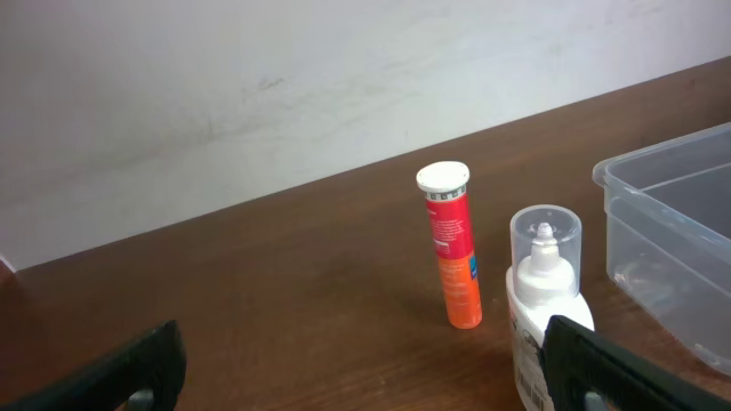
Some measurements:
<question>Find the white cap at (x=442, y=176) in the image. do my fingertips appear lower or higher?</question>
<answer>Lower.</answer>
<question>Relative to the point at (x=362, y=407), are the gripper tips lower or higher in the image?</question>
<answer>Higher.</answer>
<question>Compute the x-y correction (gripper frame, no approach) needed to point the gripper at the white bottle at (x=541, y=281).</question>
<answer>Right: 8.5 cm, down: 3.8 cm.</answer>
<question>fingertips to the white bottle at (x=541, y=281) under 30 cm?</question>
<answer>Yes.</answer>
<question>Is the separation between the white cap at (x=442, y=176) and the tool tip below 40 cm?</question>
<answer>Yes.</answer>
